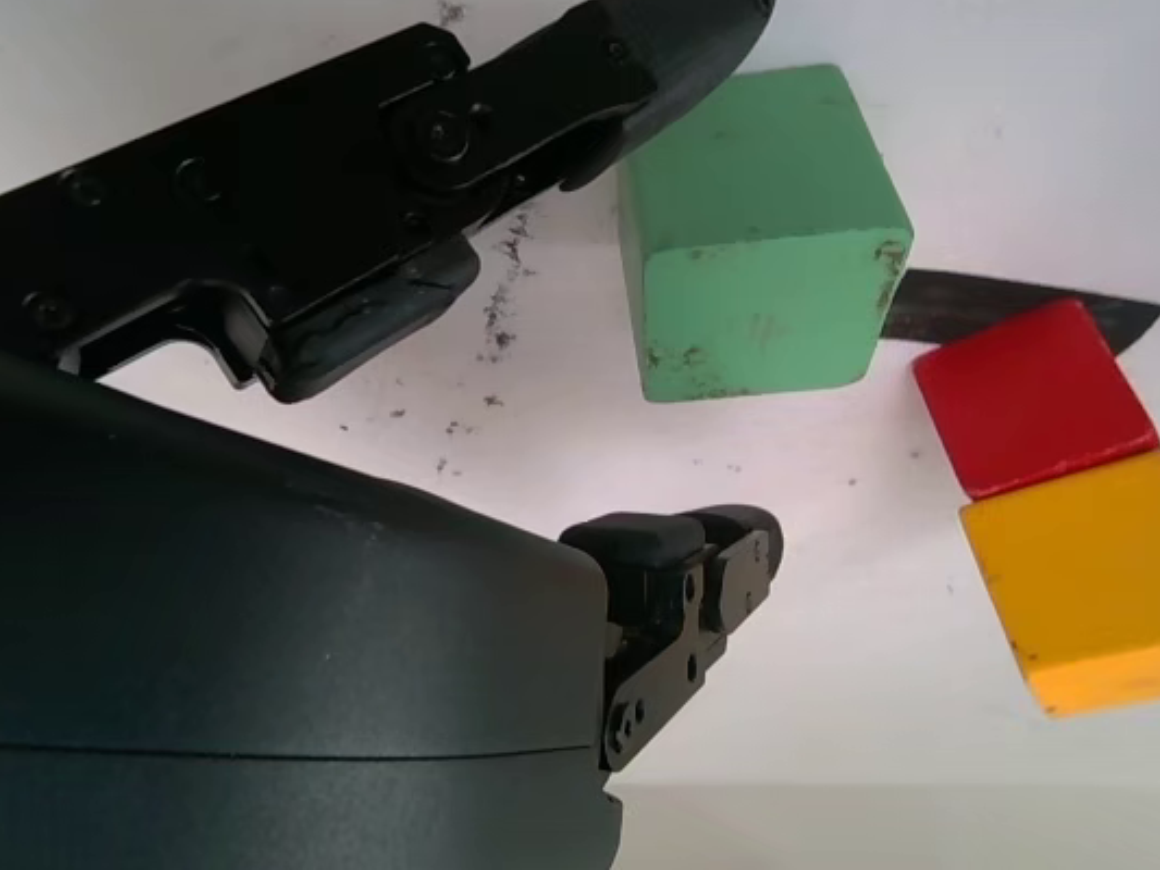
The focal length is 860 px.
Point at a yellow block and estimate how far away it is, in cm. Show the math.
Pixel: (1095, 560)
Edge pixels: (1072, 474), (1138, 702)
Size in the image = √((1138 − 1072)² + (702 − 474)²) = 237 px
True size ≈ 5.4 cm
Depth = focal length × true size / size in the image = 860 × 5.4 / 237 = 19.6 cm
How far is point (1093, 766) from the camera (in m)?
0.614
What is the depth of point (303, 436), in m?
0.270
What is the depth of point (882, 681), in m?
0.467
